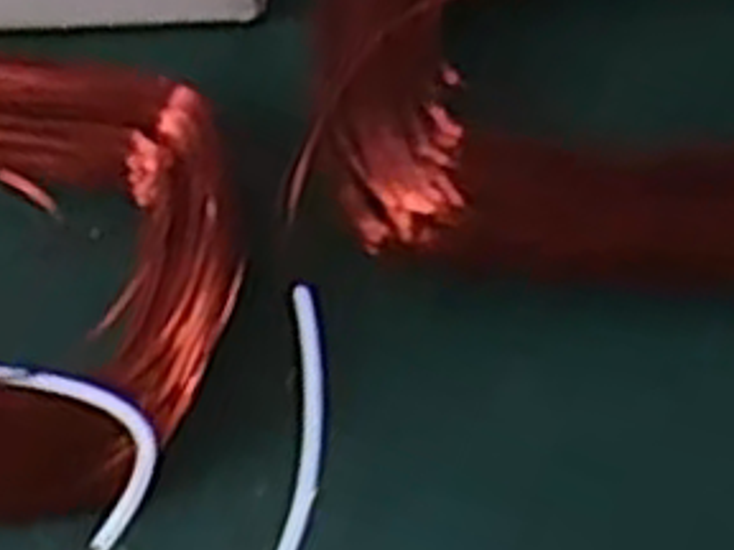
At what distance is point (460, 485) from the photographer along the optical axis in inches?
12.93

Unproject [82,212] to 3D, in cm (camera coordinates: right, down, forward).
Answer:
(-6.5, -1.4, 37.0)

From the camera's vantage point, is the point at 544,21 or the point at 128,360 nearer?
the point at 128,360

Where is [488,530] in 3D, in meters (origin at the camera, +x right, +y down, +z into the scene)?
(0.025, 0.053, 0.325)

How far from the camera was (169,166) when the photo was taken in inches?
14.03

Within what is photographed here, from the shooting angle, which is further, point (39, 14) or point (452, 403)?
point (39, 14)

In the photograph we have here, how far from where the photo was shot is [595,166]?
358 mm

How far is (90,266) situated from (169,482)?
0.210 feet

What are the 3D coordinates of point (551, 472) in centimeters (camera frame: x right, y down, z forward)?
(3.9, 4.1, 33.0)

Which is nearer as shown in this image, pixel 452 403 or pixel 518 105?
pixel 452 403

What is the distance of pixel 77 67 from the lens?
1.270 ft

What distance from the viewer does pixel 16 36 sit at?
39.5cm

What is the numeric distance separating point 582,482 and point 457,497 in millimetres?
26

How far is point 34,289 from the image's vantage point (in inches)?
14.51

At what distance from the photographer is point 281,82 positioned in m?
0.384

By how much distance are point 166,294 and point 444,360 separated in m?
0.060

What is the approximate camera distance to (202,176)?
35.3cm

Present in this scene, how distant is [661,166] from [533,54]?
46mm

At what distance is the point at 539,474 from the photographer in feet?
1.084

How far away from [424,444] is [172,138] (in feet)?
0.292

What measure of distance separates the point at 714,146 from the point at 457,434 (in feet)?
0.294
